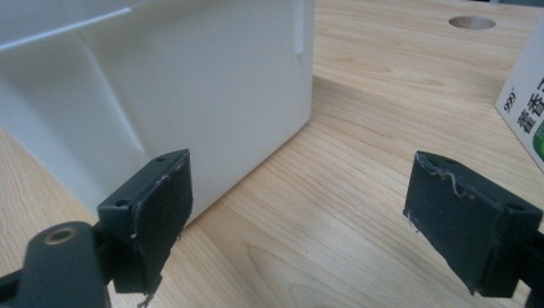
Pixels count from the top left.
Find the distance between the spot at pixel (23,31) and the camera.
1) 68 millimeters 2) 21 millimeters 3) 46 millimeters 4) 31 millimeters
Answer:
1
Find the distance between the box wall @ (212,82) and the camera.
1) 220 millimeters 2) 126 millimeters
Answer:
2
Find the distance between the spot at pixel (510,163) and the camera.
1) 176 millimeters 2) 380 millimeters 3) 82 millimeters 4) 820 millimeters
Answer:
1
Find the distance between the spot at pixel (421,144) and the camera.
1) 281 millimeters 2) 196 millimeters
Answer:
2
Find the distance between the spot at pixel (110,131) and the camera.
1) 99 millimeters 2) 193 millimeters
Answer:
1
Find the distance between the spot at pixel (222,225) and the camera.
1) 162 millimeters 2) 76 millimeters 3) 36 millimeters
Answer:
1
